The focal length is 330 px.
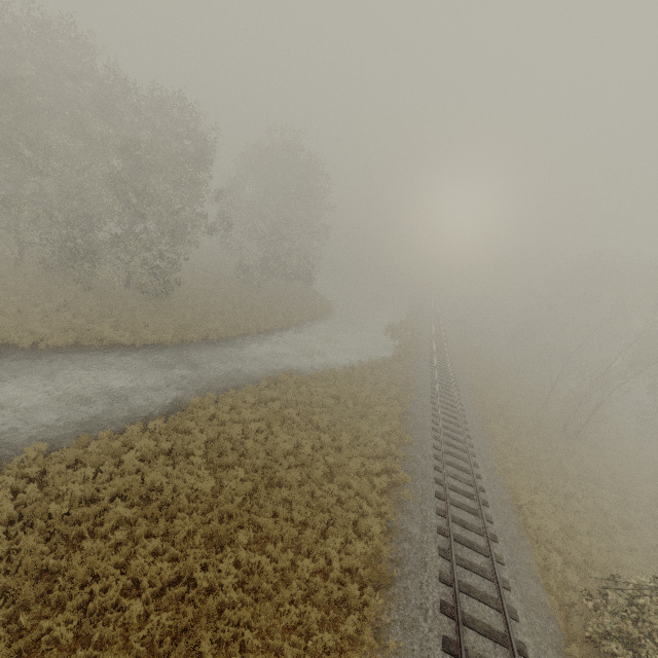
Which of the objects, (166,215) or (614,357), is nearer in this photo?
(166,215)

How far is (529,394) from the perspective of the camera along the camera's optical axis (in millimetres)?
34406

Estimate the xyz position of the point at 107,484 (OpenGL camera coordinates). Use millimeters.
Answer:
(-7034, -4945, -10445)

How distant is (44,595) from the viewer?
7.66 meters

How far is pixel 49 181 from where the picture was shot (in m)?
21.5

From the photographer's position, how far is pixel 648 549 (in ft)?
53.5

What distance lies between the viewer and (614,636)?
9.94 m

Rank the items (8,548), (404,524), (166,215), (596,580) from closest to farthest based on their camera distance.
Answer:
(8,548) < (404,524) < (596,580) < (166,215)

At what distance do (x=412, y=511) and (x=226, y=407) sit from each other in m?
9.52

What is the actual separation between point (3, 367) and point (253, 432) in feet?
37.4

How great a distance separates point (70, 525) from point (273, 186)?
1272 inches

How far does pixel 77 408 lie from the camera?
45.1ft

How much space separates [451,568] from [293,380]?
1254cm

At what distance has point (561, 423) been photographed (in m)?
29.0

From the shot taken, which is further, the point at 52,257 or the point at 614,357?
the point at 614,357

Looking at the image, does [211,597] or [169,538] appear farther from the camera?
[169,538]

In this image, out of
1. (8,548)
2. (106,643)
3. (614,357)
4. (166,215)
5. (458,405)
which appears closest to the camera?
(106,643)

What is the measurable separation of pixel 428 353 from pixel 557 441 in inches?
556

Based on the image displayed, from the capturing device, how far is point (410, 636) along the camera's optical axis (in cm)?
890
